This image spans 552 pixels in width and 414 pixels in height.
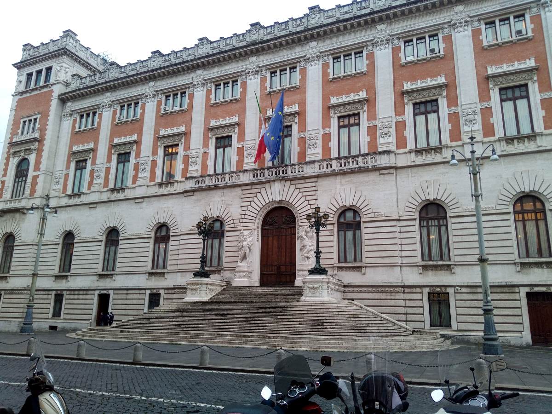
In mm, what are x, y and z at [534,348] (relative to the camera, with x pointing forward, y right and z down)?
(18312, 11344, 6233)

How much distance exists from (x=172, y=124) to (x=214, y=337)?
18614 millimetres

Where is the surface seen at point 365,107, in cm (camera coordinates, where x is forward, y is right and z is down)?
(2547, 547, -606)

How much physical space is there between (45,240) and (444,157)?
30273mm

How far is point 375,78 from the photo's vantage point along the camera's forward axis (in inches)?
1009

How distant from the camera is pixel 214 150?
2961cm

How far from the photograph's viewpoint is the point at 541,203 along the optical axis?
807 inches

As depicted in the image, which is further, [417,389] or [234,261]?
[234,261]

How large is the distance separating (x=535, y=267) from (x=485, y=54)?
38.9ft

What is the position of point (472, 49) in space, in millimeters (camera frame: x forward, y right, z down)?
(23484, 11050, -8874)

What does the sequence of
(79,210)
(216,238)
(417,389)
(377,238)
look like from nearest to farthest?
(417,389)
(377,238)
(216,238)
(79,210)

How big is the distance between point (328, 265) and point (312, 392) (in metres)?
19.7

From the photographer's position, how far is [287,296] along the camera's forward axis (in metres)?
21.8

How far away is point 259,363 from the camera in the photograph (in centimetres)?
1327

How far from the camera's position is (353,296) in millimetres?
22828

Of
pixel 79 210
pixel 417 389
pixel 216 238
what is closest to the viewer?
pixel 417 389

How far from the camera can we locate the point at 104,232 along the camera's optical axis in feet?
104

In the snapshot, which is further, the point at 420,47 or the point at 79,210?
the point at 79,210

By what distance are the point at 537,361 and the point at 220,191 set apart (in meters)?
19.8

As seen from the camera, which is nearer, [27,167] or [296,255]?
[296,255]

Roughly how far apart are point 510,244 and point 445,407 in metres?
19.0

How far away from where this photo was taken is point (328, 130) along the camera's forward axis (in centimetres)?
2622

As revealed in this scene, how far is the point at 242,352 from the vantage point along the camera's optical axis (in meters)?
15.9
